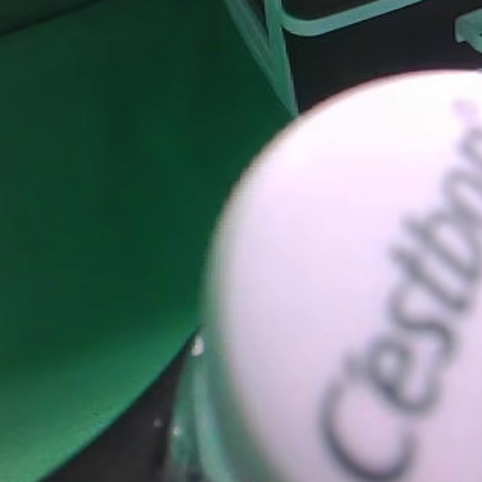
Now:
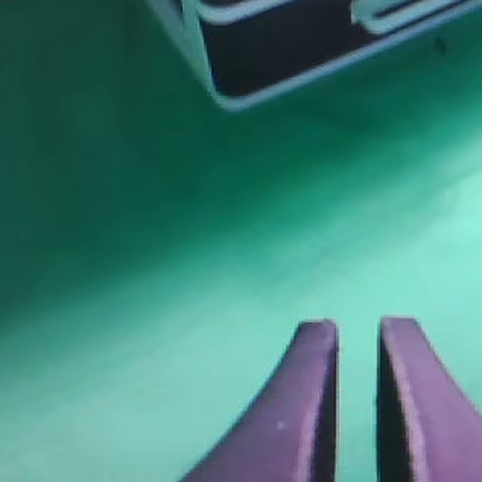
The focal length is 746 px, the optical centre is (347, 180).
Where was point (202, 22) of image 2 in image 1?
[286, 33]
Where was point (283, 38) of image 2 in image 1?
[378, 58]
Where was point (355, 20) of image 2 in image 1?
[460, 39]
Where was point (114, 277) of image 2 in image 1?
[173, 322]
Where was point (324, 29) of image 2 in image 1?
[425, 49]
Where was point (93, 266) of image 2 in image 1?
[151, 308]
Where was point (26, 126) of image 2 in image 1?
[95, 149]
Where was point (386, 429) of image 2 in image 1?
on the gripper
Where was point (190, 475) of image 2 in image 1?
on the gripper
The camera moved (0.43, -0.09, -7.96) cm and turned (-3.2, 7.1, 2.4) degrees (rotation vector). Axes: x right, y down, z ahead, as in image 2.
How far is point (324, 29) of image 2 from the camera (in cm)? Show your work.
Match in image 1: (425, 49)
Lens distortion: small
With the camera's turn undone = (425, 49) rotated by (3.2, -7.1, -2.4) degrees = (326, 5)
Disparity in y = 5 - 29 = -24 px
Pixels from centre = 5 - 180 = -175 px
Depth = (focal length * move down - pixels from centre * move ahead) / disparity = (746 * (-0.09) - (-175) * (-7.96)) / (-24) = (-67.14 - 1393) / (-24) = -1460.14 / (-24) = 60.8 cm
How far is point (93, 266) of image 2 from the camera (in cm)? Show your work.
Match in image 1: (151, 308)
Lens distortion: small
With the camera's turn undone = (151, 308) rotated by (3.2, -7.1, -2.4) degrees = (55, 280)
Disparity in x = 55 - 93 = -38 px
Pixels from centre = 55 - 347 = -292 px
Depth = (focal length * move right - pixels from centre * move ahead) / disparity = (746 * 0.43 - (-292) * (-7.96)) / (-38) = (320.78 - 2324.32) / (-38) = -2003.54 / (-38) = 52.7 cm
